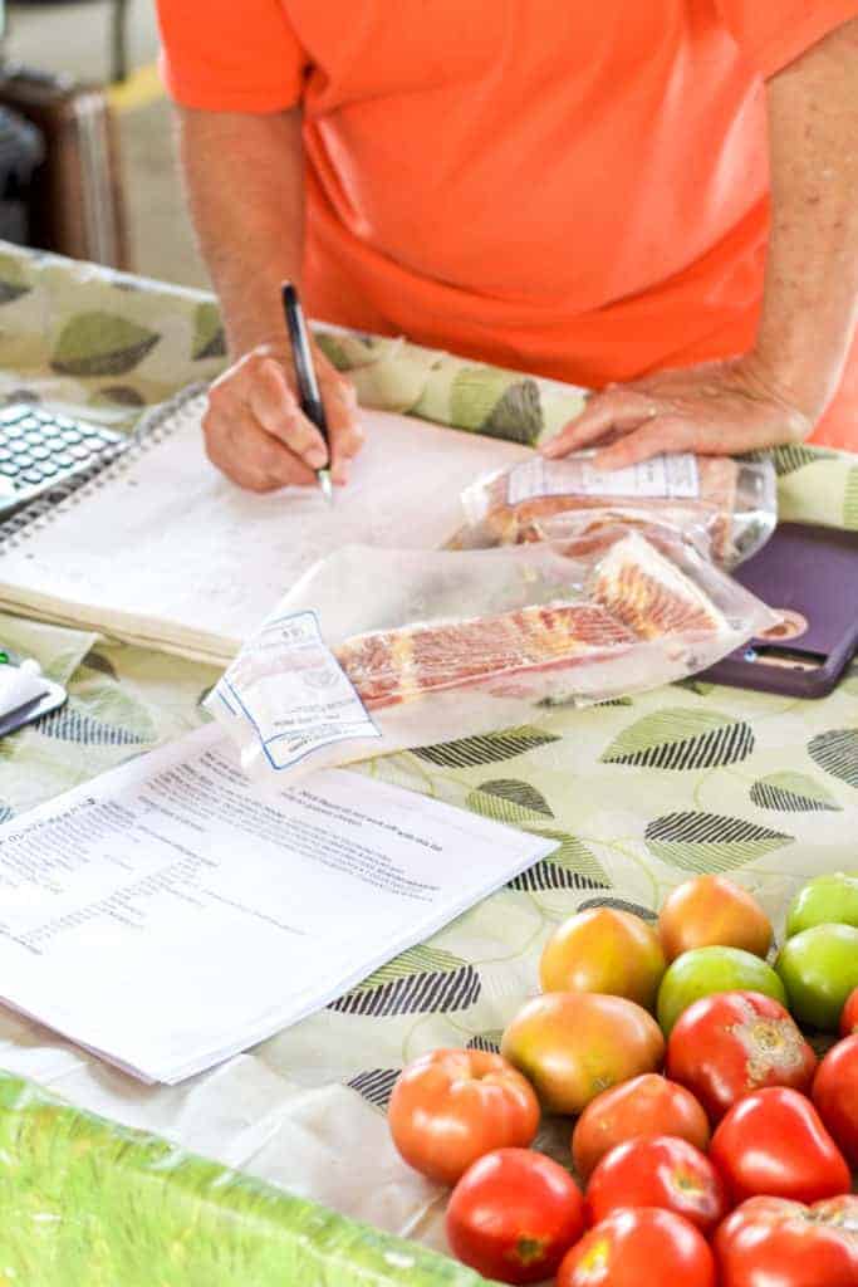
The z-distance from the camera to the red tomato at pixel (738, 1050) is 135.5 centimetres.
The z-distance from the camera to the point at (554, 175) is 205.4 centimetres.
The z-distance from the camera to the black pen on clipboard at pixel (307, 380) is 197.4 centimetres.
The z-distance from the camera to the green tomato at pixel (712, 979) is 140.3 centimetres.
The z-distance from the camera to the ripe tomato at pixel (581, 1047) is 136.7 centimetres.
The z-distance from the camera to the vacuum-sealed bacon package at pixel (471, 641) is 173.0 centimetres.
